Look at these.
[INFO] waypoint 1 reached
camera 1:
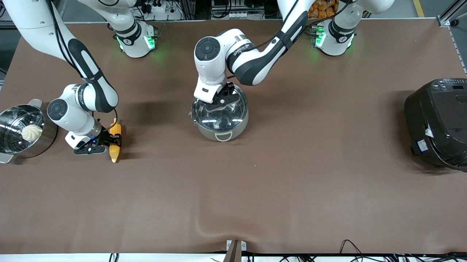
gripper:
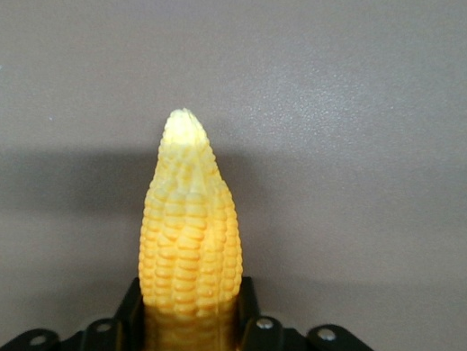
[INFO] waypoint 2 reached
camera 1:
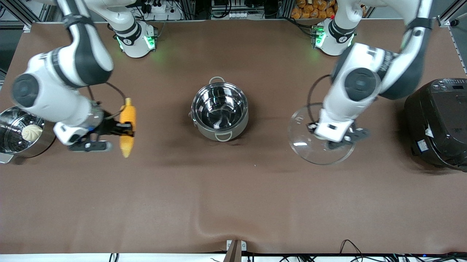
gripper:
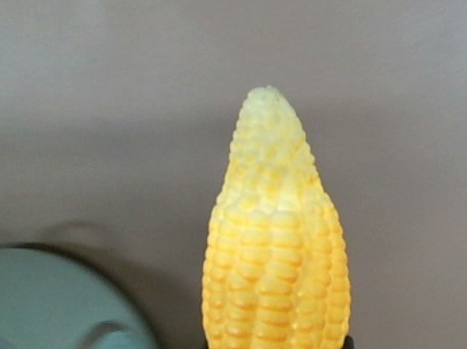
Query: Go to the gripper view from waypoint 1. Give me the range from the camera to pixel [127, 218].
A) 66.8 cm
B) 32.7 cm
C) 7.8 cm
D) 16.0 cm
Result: D
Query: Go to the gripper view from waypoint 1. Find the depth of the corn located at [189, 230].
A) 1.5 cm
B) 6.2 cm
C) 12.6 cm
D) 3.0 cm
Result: C
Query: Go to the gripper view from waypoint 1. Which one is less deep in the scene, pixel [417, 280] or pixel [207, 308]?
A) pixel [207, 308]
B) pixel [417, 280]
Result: A
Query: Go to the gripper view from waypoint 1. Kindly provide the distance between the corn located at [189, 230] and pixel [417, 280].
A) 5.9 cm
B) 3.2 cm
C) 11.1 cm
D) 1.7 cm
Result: C
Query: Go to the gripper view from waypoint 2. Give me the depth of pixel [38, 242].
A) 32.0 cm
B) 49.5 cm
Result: B
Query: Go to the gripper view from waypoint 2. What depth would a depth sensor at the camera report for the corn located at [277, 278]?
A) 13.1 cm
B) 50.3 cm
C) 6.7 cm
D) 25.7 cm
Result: A
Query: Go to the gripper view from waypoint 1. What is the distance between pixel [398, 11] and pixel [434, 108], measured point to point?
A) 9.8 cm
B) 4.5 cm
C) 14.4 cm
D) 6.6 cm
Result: B
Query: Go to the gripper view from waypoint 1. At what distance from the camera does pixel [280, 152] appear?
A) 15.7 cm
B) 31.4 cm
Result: A
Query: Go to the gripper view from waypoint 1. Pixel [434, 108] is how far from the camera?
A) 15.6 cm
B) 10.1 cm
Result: A
